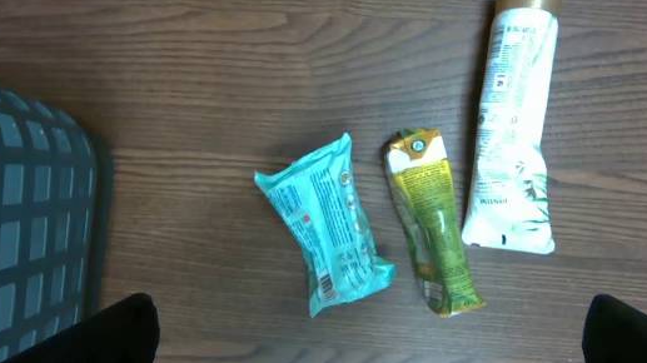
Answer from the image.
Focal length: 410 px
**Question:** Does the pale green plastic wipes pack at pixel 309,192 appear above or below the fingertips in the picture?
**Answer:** above

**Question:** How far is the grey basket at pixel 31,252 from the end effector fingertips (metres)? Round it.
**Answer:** 0.25 m

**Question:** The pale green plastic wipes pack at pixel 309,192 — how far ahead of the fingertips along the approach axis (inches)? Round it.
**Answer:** 8 in

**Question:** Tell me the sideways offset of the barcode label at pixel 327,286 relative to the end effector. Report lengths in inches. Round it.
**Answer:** left by 1 in

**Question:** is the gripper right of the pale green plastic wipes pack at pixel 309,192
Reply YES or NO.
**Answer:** YES

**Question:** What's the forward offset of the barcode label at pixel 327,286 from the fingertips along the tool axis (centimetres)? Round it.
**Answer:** 18 cm

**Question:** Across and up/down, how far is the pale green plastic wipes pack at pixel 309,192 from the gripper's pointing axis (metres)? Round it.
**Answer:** left by 0.04 m; down by 0.08 m

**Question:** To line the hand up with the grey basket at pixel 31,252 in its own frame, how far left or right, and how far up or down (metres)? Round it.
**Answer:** left by 0.20 m; down by 0.08 m

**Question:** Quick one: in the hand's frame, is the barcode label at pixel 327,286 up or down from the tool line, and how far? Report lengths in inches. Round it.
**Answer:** down by 6 in

